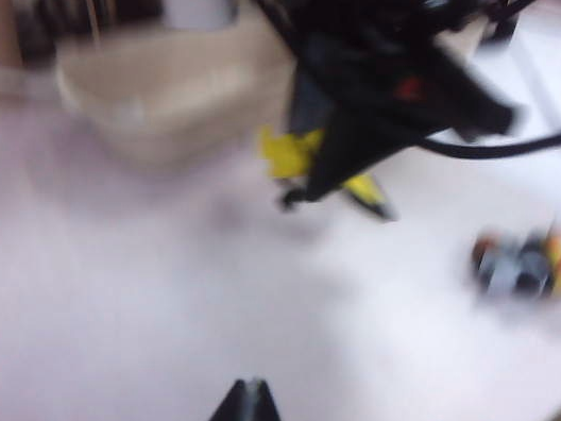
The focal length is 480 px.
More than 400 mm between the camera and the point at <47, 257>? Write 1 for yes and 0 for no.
0
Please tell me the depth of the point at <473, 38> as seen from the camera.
Approximately 419 mm.
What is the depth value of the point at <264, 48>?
Approximately 402 mm.
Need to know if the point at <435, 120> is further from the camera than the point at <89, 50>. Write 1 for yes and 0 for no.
0
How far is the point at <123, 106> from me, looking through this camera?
Approximately 361 mm.
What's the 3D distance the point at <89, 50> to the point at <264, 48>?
Approximately 136 mm.
